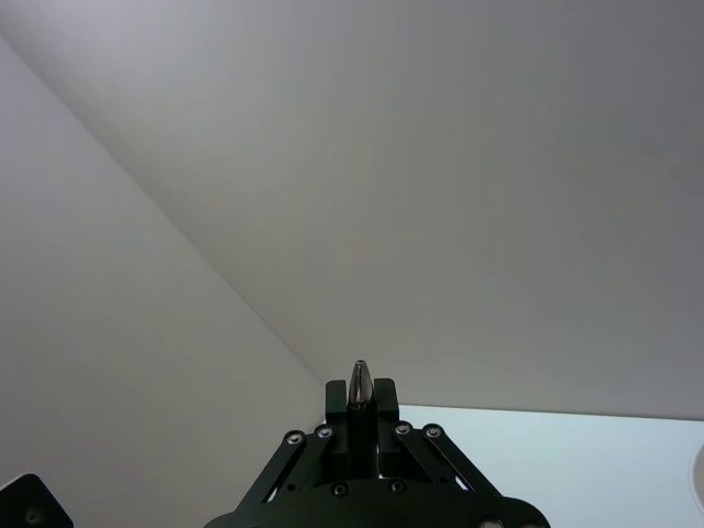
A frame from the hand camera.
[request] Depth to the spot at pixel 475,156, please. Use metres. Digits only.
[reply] 0.342
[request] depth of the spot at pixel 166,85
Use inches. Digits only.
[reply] 20.6
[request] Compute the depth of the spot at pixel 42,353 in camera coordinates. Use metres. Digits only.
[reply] 0.609
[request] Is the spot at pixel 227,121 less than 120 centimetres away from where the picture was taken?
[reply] yes
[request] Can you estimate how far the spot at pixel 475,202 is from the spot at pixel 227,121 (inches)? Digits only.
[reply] 11.9
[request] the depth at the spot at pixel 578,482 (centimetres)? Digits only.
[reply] 42.3
